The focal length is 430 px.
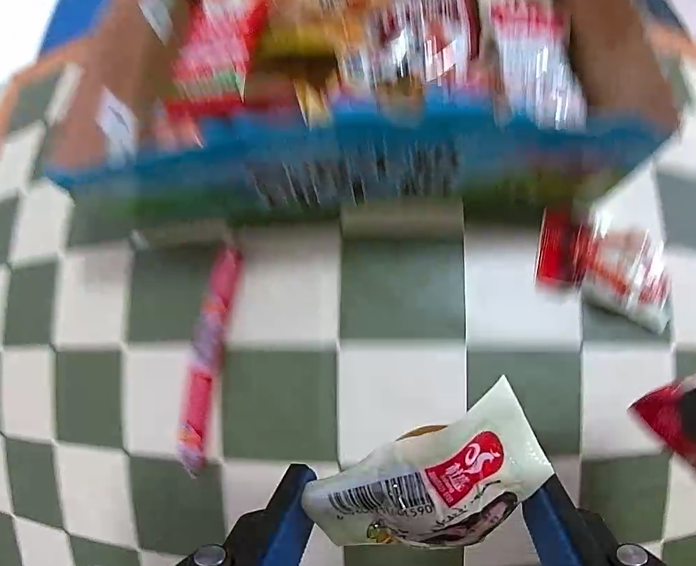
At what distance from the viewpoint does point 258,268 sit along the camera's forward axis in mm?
272

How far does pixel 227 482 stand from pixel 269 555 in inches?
7.27

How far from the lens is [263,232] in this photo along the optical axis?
277mm

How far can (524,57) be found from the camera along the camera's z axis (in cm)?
24.9

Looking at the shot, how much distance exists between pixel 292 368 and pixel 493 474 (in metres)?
0.180

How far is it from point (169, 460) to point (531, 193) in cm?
28.6

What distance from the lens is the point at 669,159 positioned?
26.3 centimetres

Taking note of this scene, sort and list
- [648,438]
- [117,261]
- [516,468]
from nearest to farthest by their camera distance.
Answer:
[516,468]
[648,438]
[117,261]

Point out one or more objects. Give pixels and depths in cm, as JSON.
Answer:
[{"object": "red-and-white snack bag", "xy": [617, 267], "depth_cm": 23.9}, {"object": "cardboard box", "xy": [610, 21], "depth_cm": 19.1}, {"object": "long pink snack stick", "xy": [208, 352], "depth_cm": 25.6}, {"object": "green-and-white checkered cloth", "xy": [281, 386], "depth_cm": 25.4}, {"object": "white snack packet", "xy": [434, 488], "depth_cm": 9.2}]

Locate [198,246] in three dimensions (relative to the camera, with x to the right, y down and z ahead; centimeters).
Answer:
(-10.2, -2.7, 28.0)

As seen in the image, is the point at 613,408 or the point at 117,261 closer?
the point at 613,408

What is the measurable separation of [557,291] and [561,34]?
19.5 cm

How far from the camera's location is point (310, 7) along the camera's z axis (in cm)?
27.7

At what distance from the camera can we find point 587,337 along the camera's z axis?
240mm

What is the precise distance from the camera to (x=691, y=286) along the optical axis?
23.8 cm

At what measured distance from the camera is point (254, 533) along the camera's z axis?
0.284 feet

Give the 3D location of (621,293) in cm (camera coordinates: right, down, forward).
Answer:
(17.6, 0.1, 23.9)

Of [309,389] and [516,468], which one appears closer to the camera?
[516,468]
